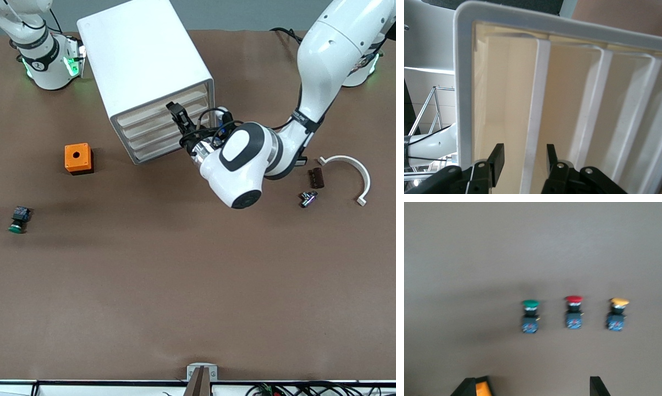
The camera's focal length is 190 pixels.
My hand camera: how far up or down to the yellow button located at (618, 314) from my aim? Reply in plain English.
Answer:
I'd say 1.1 cm up.
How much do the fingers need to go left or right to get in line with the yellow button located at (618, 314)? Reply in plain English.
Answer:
For the yellow button located at (618, 314): 19.7 cm right.
